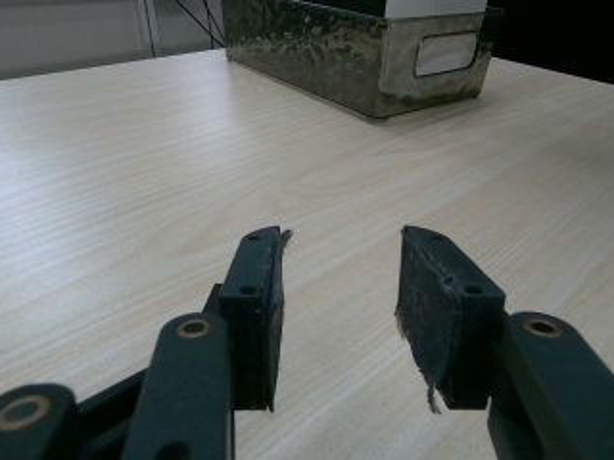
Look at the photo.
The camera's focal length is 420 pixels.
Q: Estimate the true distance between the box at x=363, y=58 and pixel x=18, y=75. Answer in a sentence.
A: The box at x=363, y=58 and pixel x=18, y=75 sit about 1491 millimetres from each other.
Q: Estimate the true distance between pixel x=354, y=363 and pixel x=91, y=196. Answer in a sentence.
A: Pixel x=354, y=363 and pixel x=91, y=196 sit about 181 millimetres from each other.
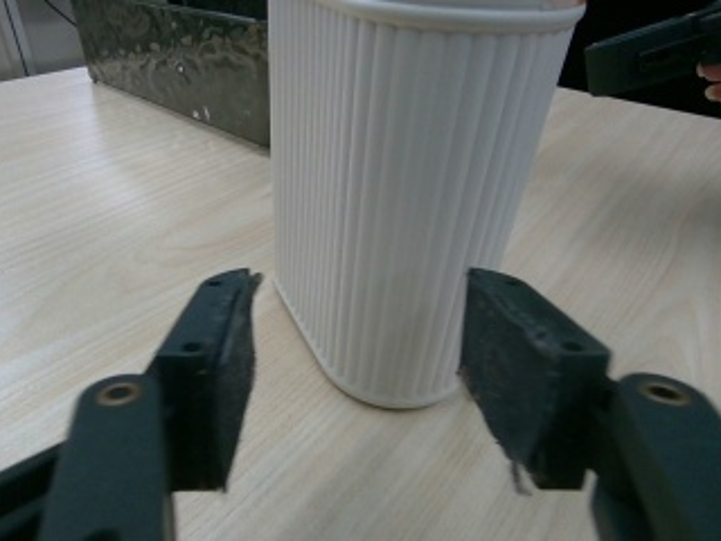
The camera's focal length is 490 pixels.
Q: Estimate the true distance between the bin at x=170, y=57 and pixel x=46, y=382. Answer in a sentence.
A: The bin at x=170, y=57 and pixel x=46, y=382 sit about 270 millimetres from each other.
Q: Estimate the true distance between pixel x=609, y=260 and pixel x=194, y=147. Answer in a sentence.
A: Pixel x=609, y=260 and pixel x=194, y=147 sit about 266 millimetres from each other.
